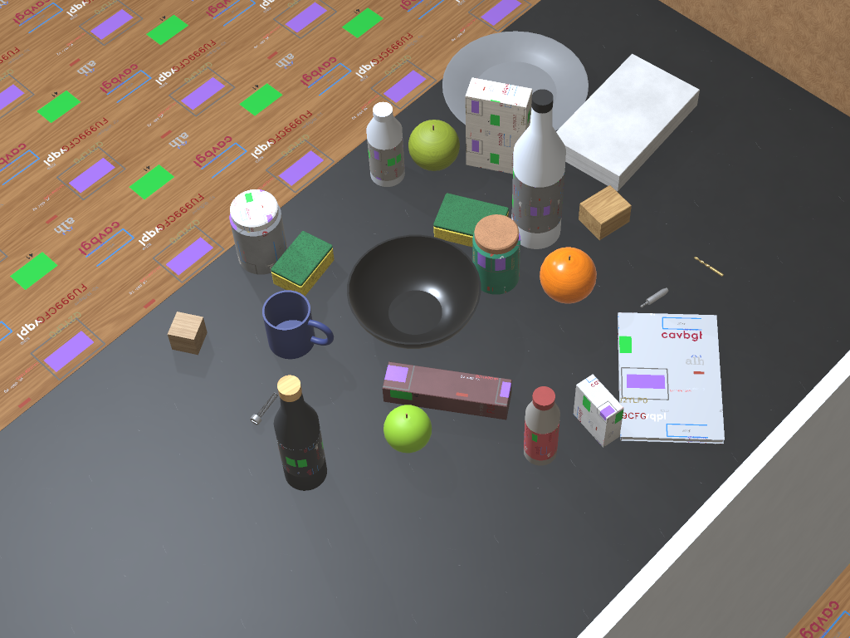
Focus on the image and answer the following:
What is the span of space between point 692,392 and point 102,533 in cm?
85.1

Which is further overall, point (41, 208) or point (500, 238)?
point (41, 208)

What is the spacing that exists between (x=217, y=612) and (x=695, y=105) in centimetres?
112.8

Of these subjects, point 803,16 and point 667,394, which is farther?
point 803,16

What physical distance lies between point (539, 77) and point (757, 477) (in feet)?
3.34

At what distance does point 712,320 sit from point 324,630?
2.396 feet

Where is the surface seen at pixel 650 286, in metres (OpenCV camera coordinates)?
(0.339, -0.049, 2.314)

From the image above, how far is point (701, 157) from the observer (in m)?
2.45

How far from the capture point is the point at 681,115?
8.121 ft

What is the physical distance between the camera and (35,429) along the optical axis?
86.80 inches

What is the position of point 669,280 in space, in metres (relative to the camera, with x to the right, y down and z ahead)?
(0.369, -0.058, 2.319)

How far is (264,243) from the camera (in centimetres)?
227.9

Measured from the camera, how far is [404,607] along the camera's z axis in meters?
2.03

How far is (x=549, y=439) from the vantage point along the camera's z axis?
2092 mm

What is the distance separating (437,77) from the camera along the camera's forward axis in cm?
354.6

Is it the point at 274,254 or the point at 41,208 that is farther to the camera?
the point at 41,208

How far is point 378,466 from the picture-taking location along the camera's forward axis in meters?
2.15

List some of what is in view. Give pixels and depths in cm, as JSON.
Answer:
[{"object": "bottle", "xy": [541, 427], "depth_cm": 206.1}, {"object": "book", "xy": [670, 378], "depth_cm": 220.8}]
